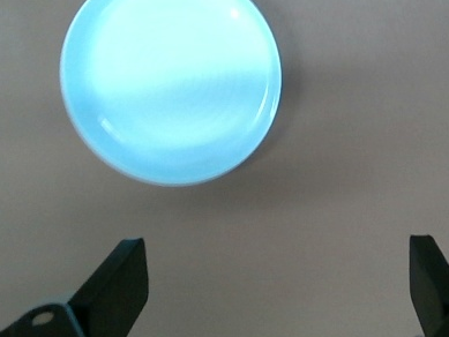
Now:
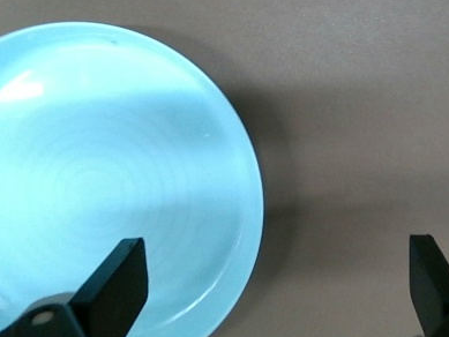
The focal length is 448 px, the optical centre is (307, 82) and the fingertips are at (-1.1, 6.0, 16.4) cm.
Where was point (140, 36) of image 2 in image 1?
out of view
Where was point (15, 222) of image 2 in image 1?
[128, 92]
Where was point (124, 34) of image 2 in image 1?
out of view
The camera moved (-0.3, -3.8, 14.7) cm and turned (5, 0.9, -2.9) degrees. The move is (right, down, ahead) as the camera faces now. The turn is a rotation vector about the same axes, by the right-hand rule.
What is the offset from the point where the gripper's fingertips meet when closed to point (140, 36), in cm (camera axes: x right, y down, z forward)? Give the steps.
In image 1: out of view, so can't triangulate
Depth by eye: about 22.5 cm
Right of the camera = (x - centre x) * depth / focal length = (140 - 307) * 22.5 / 448 = -8.4 cm
Down from the camera = (y - centre y) * depth / focal length = (36 - 82) * 22.5 / 448 = -2.3 cm
Offset = (right, down, depth) - fingertips = (-8.4, -2.3, 22.5) - (-1.1, 6.0, 16.4) = (-7.3, -8.3, 6.1) cm
Between the fingers? no
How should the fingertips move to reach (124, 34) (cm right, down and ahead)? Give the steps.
In image 1: out of view, so can't triangulate
Depth by eye: about 22.8 cm
Right of the camera = (x - centre x) * depth / focal length = (124 - 307) * 22.8 / 448 = -9.3 cm
Down from the camera = (y - centre y) * depth / focal length = (34 - 82) * 22.8 / 448 = -2.4 cm
Offset = (right, down, depth) - fingertips = (-9.3, -2.4, 22.8) - (-1.1, 6.0, 16.4) = (-8.2, -8.4, 6.4) cm
Between the fingers? no
